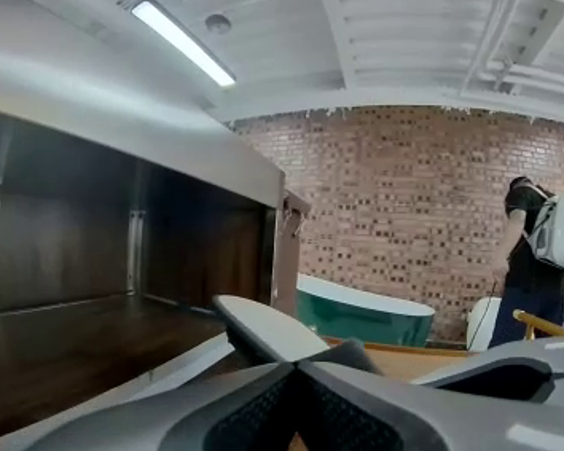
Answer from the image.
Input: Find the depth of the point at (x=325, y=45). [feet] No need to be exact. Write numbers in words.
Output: seven feet
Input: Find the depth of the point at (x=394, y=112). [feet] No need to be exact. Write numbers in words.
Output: eight feet
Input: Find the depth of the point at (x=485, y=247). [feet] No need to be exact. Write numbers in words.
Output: six feet
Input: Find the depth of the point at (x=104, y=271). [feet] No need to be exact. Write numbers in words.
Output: two feet
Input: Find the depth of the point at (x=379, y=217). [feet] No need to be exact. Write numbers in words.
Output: seven feet
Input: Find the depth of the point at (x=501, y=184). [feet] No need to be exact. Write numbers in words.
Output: six feet
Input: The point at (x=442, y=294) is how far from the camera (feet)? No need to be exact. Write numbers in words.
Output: six feet
